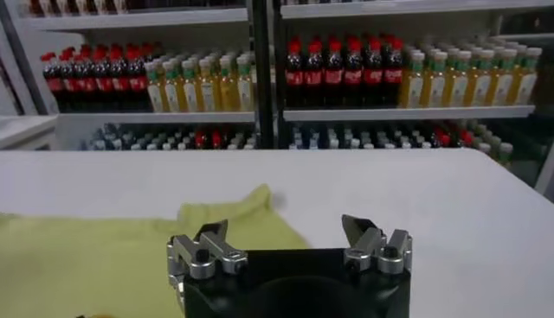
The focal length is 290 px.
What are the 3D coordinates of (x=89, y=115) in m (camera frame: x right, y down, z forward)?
(-0.782, -0.194, 1.169)

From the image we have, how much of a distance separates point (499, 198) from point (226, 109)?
36.15 inches

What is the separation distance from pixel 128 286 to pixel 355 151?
0.451 m

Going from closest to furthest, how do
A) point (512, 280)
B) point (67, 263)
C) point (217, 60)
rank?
point (512, 280) < point (67, 263) < point (217, 60)

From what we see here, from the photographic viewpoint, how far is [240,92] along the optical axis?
1083mm

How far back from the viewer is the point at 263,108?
1.002 metres

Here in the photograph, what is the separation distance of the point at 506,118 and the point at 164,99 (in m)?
1.350

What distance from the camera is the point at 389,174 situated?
0.509m

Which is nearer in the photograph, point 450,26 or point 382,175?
point 382,175

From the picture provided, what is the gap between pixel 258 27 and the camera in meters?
0.891

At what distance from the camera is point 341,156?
22.59 inches

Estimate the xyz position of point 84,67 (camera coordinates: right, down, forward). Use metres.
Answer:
(-0.762, -0.369, 1.107)

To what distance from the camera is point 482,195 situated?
0.441 metres

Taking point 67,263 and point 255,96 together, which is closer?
point 67,263

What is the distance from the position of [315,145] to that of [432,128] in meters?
0.497

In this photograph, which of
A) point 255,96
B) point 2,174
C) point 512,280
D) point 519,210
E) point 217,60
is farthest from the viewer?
point 217,60

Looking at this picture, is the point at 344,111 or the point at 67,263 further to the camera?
the point at 344,111

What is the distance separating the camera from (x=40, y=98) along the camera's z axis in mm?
1843

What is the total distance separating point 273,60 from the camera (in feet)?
3.062

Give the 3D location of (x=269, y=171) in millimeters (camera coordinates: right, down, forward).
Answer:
(-20, 17, 537)

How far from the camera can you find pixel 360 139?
1.221 m

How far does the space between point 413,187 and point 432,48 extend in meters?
0.802

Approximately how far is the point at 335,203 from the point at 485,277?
20.1 centimetres
